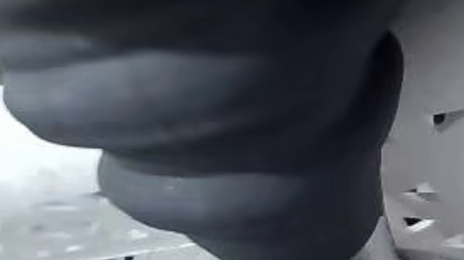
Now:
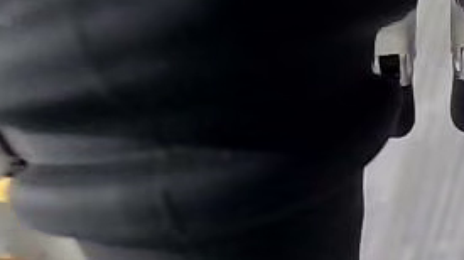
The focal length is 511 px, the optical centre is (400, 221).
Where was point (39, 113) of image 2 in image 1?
on the gripper
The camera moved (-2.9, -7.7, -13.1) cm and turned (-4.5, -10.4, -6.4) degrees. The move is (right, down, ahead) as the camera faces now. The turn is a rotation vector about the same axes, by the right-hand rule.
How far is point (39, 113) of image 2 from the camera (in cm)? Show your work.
Match in image 1: it moves with the camera, so can't triangulate
Depth ~ 4.6 cm
